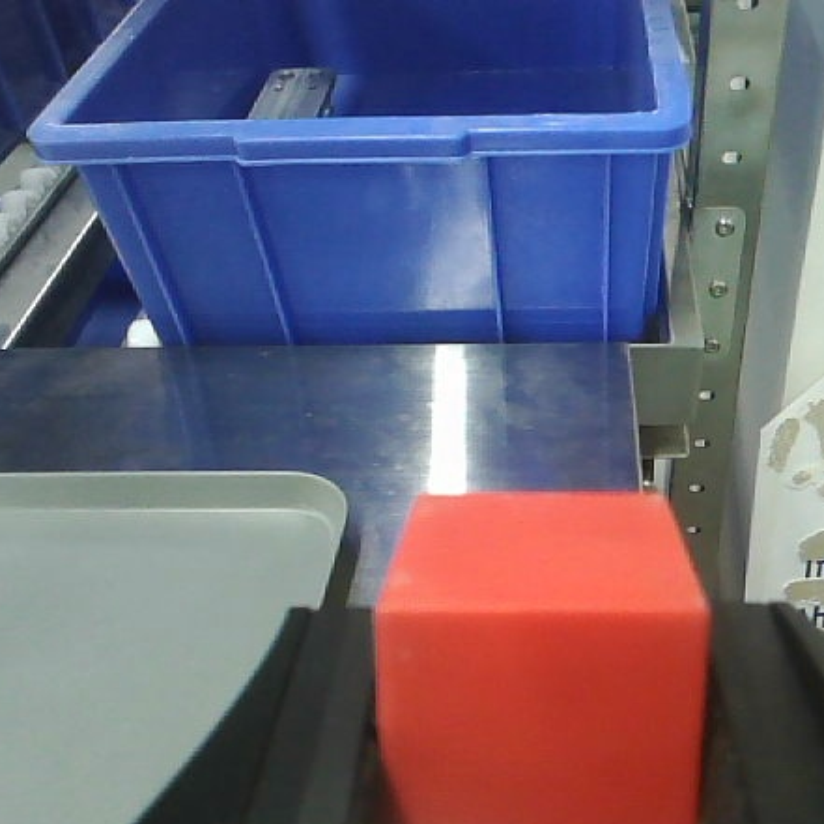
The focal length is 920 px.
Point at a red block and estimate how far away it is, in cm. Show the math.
Pixel: (544, 615)
Endpoints: (378, 687), (705, 687)
Span in the image = 705 − 378 = 327 px
True span ≈ 3.3 cm
Depth = focal length × true span / span in the image = 920 × 3.3 / 327 = 9.3 cm
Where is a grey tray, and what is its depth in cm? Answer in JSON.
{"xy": [116, 602], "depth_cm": 39.3}
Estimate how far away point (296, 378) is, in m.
0.546
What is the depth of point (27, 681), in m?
0.362
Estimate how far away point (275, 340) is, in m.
0.587
